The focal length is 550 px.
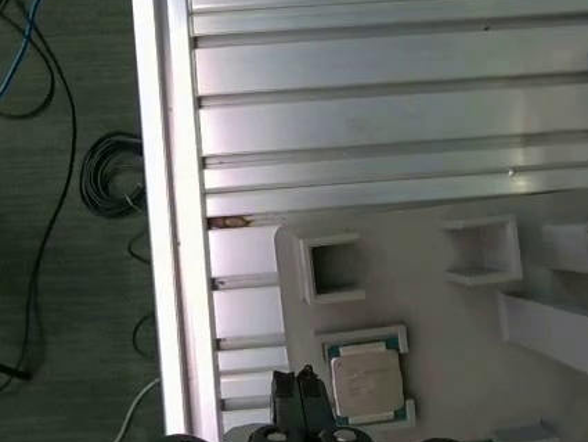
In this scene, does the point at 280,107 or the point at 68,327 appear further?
the point at 68,327

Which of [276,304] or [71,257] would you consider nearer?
[276,304]

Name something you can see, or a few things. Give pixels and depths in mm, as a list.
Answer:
- cpu (365, 381): 344 mm
- ribbed aluminium desk (404, 51): 366 mm
- pale grey fixture plate (473, 331): 364 mm

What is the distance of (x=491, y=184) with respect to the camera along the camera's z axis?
0.371 m

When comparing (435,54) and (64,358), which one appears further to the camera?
(64,358)

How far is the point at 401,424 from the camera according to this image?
0.349 metres

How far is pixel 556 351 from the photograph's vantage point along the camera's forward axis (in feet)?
1.001

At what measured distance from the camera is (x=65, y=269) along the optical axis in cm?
116.3

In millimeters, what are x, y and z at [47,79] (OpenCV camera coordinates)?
(-536, -308, 1157)

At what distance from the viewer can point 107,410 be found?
3.822 feet

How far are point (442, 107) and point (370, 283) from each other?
0.126 meters

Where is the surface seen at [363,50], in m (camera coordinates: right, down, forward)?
(0.045, -0.113, 0.364)

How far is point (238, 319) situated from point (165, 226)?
0.077 meters

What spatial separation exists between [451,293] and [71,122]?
102.5 cm

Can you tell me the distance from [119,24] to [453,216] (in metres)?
1.028

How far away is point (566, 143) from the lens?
0.376m

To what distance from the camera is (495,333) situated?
0.365 m

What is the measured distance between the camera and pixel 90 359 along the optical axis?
3.820ft
